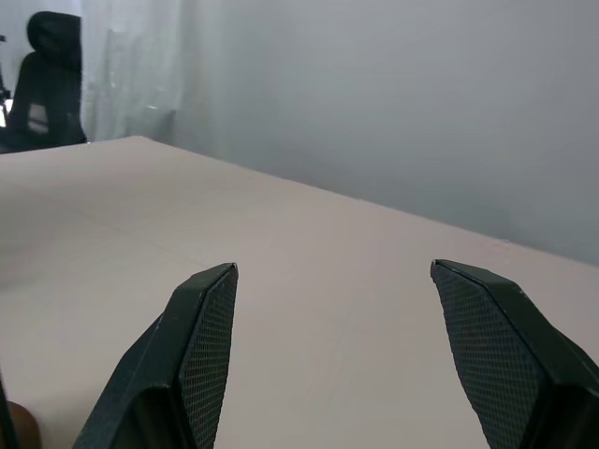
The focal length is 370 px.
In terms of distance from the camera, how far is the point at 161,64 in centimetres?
100.9

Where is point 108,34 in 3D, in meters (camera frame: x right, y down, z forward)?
(-0.486, -0.504, 0.956)

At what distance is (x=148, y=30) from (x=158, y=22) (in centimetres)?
3.4

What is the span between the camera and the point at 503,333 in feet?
0.23

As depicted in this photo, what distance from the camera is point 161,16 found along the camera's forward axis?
3.166ft

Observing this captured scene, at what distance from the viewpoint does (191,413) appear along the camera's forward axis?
64 mm

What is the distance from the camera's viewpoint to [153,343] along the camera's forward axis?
66 millimetres

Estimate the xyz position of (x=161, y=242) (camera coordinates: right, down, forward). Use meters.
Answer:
(-0.174, 0.022, 0.486)

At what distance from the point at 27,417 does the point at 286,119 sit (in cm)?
78.2

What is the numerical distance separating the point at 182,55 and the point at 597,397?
112.4cm

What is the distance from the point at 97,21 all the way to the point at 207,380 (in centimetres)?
114.8

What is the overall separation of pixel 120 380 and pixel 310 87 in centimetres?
86.9

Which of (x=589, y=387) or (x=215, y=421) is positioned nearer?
(x=589, y=387)

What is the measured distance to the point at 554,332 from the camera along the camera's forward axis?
0.07 meters

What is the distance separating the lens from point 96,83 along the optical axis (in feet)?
3.27

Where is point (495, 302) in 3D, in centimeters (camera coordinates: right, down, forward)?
(4.0, 1.5, 7.3)

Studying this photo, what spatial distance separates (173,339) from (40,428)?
0.26 m

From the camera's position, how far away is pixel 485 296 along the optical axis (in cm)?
7.6

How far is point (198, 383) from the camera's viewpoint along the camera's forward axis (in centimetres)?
6.8
